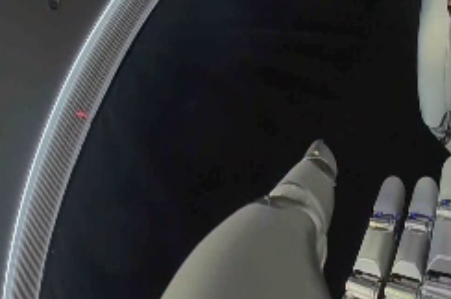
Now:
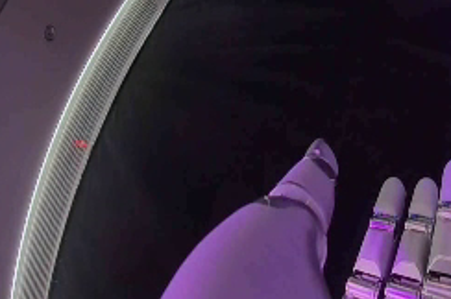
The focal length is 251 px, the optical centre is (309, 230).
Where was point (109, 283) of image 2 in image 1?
[108, 256]
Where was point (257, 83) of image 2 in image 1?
[263, 68]
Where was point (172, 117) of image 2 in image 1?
[176, 94]
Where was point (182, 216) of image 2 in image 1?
[182, 195]
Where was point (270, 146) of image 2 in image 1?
[273, 132]
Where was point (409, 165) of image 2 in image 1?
[407, 164]
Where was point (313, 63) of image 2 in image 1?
[319, 52]
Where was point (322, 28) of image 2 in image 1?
[330, 17]
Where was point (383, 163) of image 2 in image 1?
[382, 159]
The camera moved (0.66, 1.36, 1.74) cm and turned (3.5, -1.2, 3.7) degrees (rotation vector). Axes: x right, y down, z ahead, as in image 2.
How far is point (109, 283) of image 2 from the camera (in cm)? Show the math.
Match in image 1: (108, 256)
Lens distortion: too large to triangulate
Depth ≈ 67.0 cm
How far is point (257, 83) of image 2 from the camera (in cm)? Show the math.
Match in image 1: (263, 68)
Lens distortion: too large to triangulate
Depth ≈ 73.3 cm
